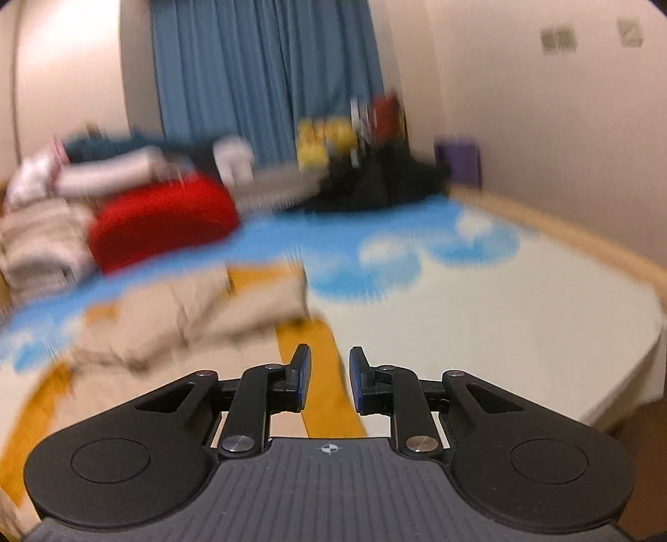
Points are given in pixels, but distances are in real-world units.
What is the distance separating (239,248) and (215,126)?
4.684 ft

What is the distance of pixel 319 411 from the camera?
352 millimetres

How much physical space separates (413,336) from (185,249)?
35.17 inches

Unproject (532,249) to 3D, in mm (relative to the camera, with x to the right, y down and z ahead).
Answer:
(507, -79, 666)

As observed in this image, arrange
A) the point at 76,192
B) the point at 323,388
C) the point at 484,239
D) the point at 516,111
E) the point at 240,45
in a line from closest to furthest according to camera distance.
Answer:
the point at 323,388
the point at 484,239
the point at 76,192
the point at 516,111
the point at 240,45

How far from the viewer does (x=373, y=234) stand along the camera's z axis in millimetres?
918

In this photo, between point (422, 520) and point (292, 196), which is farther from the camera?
point (292, 196)

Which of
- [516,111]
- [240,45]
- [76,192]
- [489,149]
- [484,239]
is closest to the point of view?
[484,239]

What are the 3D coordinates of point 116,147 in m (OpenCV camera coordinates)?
(-0.902, -0.558, 0.988)

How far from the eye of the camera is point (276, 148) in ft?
6.758

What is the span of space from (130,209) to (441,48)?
5.671 ft

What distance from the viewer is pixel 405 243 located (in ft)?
2.677

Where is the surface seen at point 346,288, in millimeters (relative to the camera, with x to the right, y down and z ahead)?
(29, 16, 642)

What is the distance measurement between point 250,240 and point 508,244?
81.8 centimetres

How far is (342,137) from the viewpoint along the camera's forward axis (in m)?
1.551

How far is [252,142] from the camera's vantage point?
201.5 centimetres

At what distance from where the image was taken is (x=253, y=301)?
57.8 cm

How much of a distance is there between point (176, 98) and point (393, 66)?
1484 mm

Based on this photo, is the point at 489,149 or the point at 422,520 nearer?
the point at 422,520

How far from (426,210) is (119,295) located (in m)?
1.070

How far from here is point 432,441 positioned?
57 millimetres

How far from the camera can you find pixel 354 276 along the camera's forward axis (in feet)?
2.266

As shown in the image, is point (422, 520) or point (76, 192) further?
point (76, 192)
